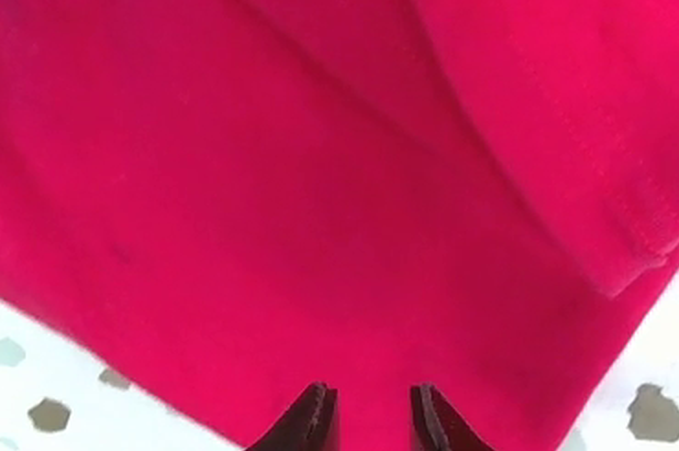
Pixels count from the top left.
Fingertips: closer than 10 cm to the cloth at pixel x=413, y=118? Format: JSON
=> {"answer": true}
